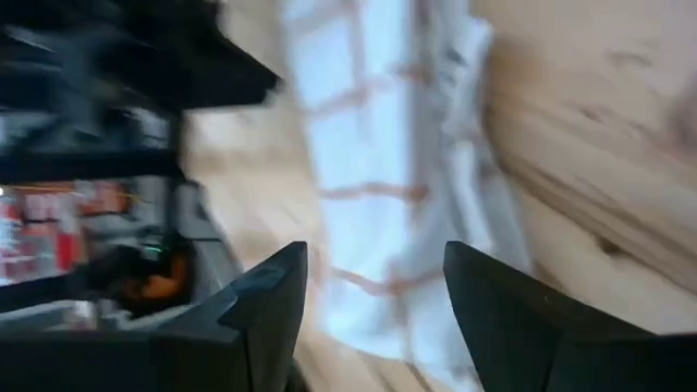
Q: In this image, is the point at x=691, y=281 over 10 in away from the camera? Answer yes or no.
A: no
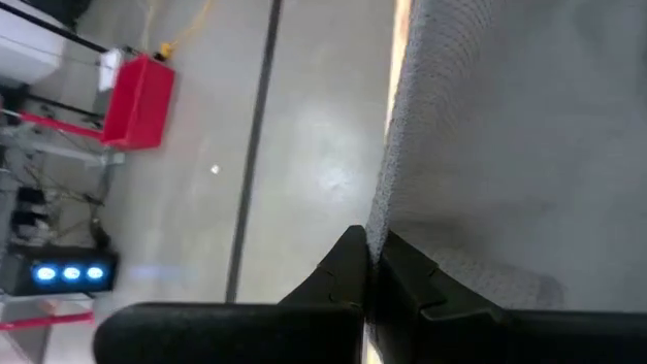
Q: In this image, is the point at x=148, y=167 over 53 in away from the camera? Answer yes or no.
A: yes
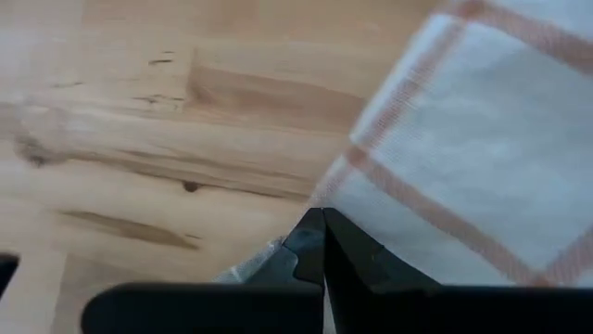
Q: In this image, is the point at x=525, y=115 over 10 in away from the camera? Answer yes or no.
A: no
